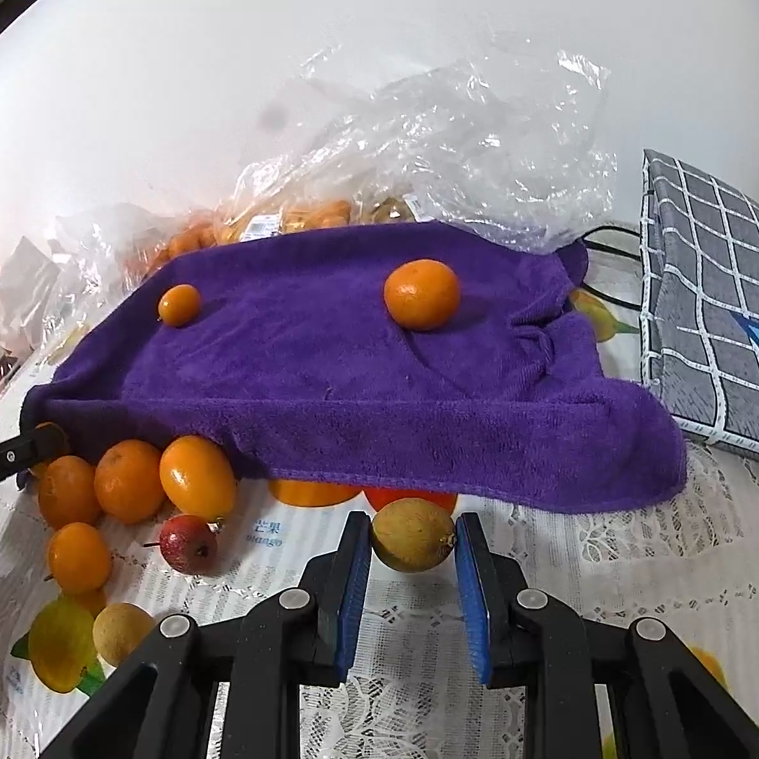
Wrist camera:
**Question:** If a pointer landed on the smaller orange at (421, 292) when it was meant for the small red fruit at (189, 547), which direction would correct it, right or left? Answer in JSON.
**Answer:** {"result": "left"}

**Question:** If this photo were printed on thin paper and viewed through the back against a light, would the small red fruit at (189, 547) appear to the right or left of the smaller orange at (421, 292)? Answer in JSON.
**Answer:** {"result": "right"}

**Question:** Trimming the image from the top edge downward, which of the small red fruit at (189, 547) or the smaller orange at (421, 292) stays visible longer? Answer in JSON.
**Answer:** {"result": "the small red fruit"}

